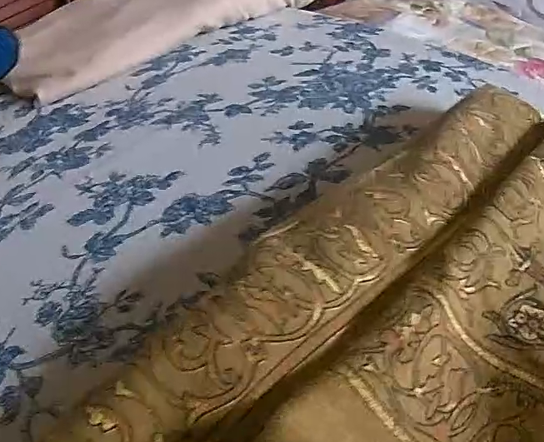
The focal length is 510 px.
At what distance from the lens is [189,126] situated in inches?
9.55

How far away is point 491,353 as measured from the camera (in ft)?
0.38

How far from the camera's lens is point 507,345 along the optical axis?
0.12 m

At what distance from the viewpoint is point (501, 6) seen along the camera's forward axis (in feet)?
5.63

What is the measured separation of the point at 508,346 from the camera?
0.386ft

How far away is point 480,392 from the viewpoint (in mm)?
110

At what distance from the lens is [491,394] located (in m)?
0.11

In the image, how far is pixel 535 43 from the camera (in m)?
1.07
